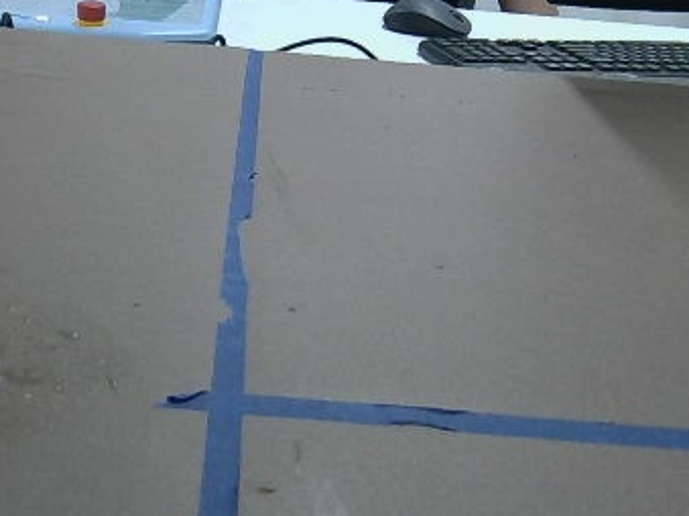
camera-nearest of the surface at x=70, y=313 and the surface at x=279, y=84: The surface at x=70, y=313
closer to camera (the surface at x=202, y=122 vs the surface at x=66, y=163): The surface at x=66, y=163
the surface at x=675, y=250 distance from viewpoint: 0.423 m
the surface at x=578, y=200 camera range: 0.462 m
